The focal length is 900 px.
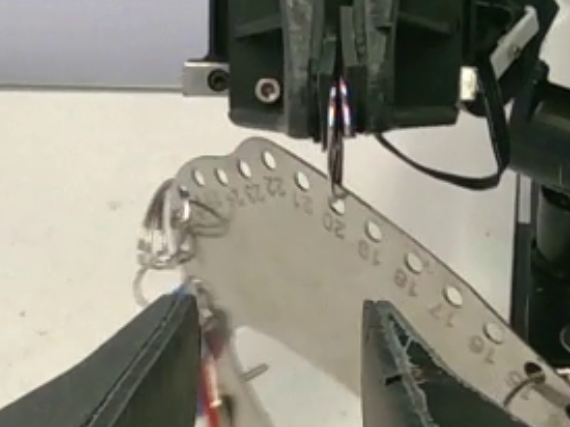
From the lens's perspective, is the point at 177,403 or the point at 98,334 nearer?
the point at 177,403

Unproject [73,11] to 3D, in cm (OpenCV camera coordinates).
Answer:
(-21.9, -21.0, 93.5)

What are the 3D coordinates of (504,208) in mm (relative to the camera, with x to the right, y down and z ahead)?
(167, -4, 679)

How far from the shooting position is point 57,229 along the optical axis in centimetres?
71.8

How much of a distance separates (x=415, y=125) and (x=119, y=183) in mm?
562

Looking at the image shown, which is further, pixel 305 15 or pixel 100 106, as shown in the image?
pixel 100 106

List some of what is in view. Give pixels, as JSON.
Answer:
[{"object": "keyring", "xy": [340, 110]}, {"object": "red key", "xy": [216, 421]}, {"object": "curved silver strip", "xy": [347, 274]}]

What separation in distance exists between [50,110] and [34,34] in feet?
0.44

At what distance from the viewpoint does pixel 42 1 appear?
3.077ft

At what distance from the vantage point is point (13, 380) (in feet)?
1.94

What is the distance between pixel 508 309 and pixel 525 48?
0.880 ft

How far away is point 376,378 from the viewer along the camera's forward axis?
11.1 centimetres

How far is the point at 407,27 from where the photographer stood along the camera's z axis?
0.22 metres

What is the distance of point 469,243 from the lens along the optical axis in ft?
2.13

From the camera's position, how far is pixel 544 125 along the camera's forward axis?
506 mm

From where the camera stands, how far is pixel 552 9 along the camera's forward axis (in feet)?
1.23

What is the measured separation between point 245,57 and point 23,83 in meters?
0.83

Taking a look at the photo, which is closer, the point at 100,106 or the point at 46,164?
the point at 46,164
